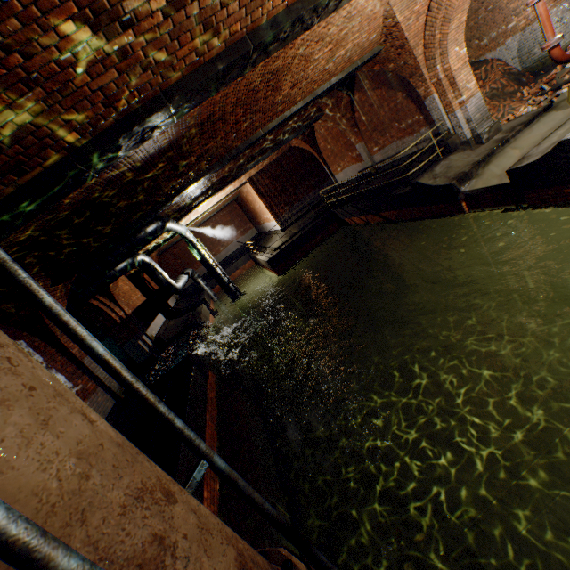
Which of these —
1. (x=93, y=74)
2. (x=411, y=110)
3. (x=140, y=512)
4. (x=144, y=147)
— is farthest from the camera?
(x=411, y=110)

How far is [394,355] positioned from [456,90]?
377 inches

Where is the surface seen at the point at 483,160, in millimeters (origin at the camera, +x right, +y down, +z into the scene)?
(6073, -3808, 8734)

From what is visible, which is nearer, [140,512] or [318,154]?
[140,512]

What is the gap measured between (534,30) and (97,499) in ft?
56.6

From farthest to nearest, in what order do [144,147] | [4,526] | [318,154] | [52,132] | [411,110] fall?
[318,154], [411,110], [144,147], [52,132], [4,526]

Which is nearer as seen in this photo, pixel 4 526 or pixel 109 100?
pixel 4 526

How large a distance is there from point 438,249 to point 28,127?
12112mm

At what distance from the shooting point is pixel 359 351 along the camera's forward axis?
1359 centimetres

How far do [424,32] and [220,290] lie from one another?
21.9 meters

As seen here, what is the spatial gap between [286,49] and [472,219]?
24.3 feet

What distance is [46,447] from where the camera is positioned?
1.19m

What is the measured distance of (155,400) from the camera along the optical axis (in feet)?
6.37

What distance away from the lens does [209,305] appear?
19.8 m

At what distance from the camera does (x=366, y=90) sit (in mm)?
12062

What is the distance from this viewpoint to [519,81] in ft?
38.1

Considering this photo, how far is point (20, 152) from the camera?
2.81 m

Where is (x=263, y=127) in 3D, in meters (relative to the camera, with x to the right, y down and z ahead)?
(-0.64, -4.60, 8.34)

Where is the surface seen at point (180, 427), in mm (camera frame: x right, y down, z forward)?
(-734, 1003, 2000)

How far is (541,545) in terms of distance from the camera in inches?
213

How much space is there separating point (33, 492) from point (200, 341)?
38.8 feet

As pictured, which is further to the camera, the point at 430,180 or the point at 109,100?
the point at 430,180

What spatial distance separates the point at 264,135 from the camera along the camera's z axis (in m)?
8.70
